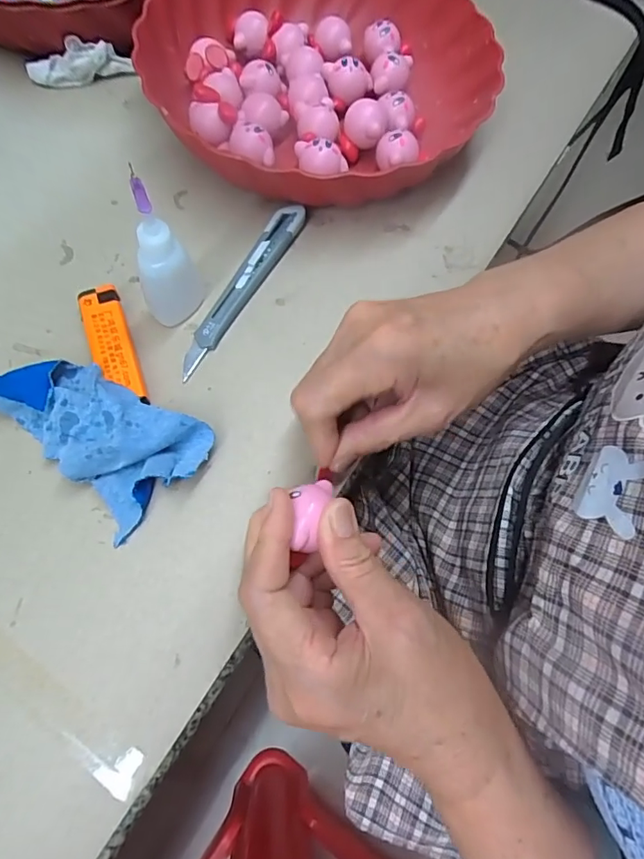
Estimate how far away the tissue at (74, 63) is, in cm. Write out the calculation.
Edges: (32, 82), (130, 58)
Real size: about 7.5 cm
Size in pixels = sqrt((130 - 32)^2 + (82 - 58)^2) = 101 px
Focal length: about 480 px
Distance from the camera = focal length * real size / size in pixels = 480 * 7.5 / 101 = 35.6 cm
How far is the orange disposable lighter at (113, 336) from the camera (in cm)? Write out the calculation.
Edges: (109, 284), (143, 401)
Real size: about 7.0 cm
Size in pixels = sqrt((143 - 109)^2 + (401 - 284)^2) = 122 px
Distance from the camera = focal length * real size / size in pixels = 480 * 7.0 / 122 = 27.5 cm
